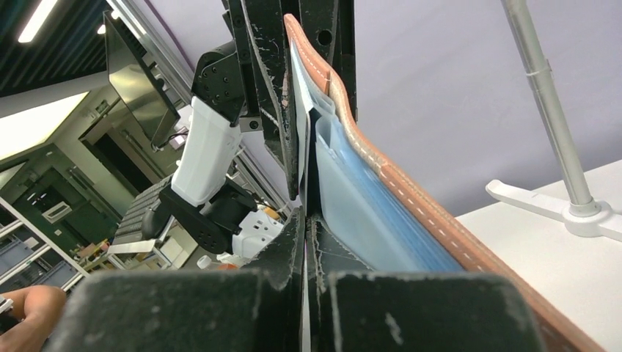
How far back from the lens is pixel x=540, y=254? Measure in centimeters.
about 47.5 cm
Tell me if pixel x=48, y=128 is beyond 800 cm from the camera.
no
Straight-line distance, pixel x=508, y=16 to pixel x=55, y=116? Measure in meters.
about 5.257 m
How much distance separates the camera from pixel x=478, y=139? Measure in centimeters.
about 61.0 cm
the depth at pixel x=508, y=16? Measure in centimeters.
about 37.2 cm
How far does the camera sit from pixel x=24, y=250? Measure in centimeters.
about 271.0 cm
